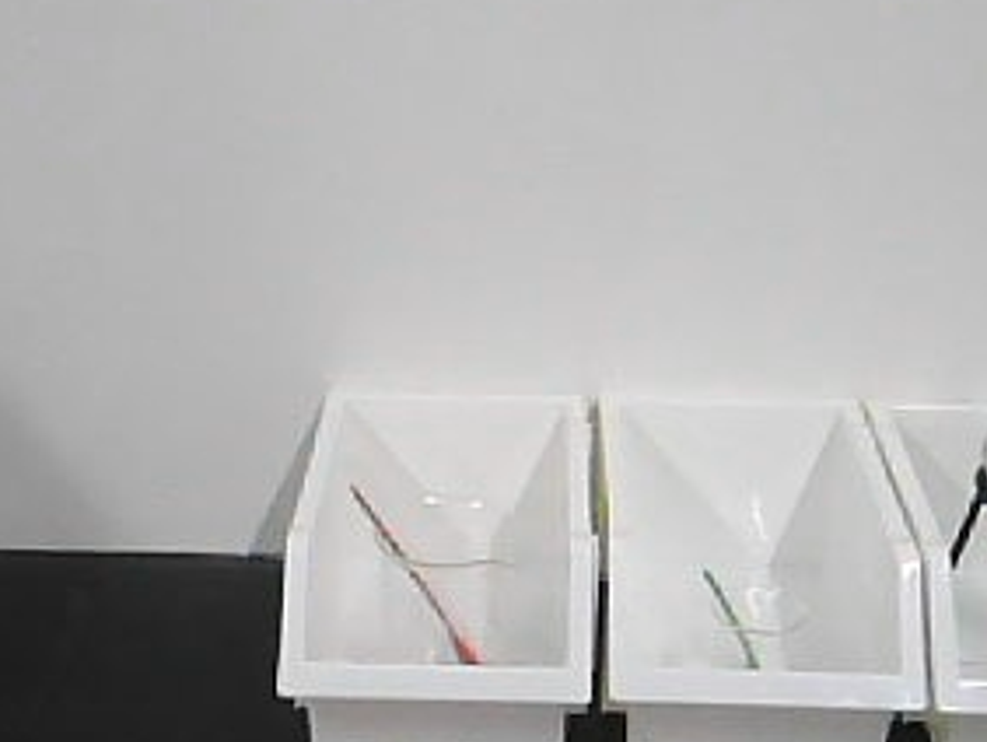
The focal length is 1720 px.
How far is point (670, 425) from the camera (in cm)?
102.0
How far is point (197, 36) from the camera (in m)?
0.944
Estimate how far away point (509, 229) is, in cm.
98.7
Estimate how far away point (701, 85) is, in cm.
94.8
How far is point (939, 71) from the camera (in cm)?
94.0
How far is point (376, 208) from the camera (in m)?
0.985
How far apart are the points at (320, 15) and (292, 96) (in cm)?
4.8
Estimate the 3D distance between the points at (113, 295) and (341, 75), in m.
0.189
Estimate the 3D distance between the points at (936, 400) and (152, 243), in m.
0.466
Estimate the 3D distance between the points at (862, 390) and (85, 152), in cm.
46.8
